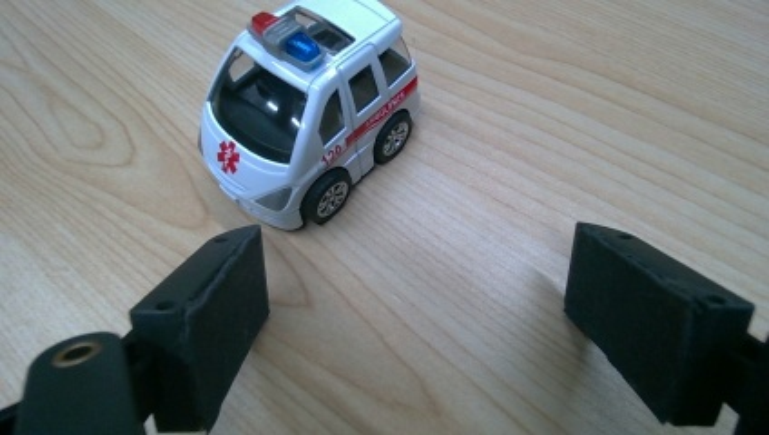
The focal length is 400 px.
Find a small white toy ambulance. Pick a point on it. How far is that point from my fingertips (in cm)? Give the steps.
Where the fingertips would meet: pixel (415, 240), depth ~ 11.2 cm
Small white toy ambulance: pixel (305, 109), depth ~ 9.3 cm
Forward = object depth - fingertip depth = 9.3 - 11.2 = -1.9 cm
Right of the fingertips ~ -2.7 cm
Down from the fingertips ~ -3.2 cm
Straight-line distance = sqrt(forward**2 + right**2 + down**2) = sqrt((-1.9)**2 + (-2.7)**2 + (-3.2)**2) = 4.6 cm
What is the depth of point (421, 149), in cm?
12.9
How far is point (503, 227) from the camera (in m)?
0.12
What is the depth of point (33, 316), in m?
0.10
